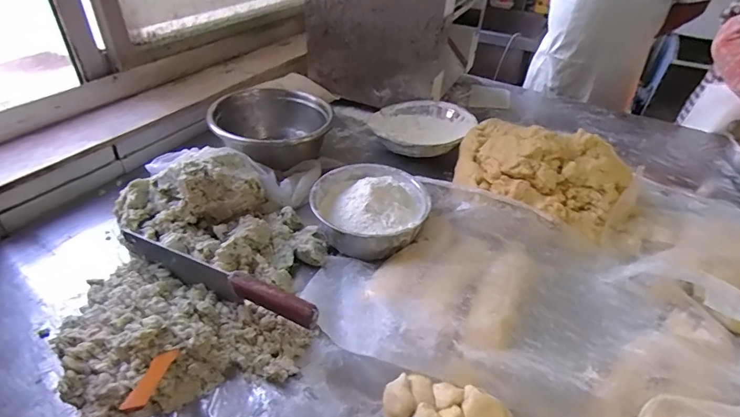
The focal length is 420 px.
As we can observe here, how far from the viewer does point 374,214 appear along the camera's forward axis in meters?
0.66

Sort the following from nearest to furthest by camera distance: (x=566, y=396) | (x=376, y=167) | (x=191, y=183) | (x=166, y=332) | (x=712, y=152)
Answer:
(x=566, y=396), (x=166, y=332), (x=191, y=183), (x=376, y=167), (x=712, y=152)

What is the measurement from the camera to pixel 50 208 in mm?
745

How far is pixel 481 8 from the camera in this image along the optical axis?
45.67 inches

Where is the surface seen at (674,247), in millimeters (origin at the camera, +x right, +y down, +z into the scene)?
(495, 63, 678)

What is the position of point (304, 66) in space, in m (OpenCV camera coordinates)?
(-0.179, -0.389, 1.144)

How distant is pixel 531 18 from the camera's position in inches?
93.14

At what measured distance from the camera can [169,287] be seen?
57.1cm

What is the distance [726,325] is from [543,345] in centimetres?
28.2

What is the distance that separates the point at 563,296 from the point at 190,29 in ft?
3.31

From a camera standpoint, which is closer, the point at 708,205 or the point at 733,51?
the point at 708,205

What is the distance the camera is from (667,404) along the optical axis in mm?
431

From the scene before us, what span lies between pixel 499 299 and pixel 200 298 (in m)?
0.40

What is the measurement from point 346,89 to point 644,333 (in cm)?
82.8

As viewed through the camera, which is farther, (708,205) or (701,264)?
(708,205)

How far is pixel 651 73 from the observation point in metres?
2.15

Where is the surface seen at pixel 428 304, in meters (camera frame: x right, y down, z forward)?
(0.078, 0.127, 0.553)

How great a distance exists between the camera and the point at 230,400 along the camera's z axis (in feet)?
1.64

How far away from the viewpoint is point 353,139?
3.281ft

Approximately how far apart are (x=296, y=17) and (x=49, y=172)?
83.6 centimetres

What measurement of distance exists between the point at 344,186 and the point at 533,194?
12.72 inches

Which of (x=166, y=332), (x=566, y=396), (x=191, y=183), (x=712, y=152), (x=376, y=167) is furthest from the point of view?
(x=712, y=152)

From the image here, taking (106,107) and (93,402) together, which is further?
(106,107)
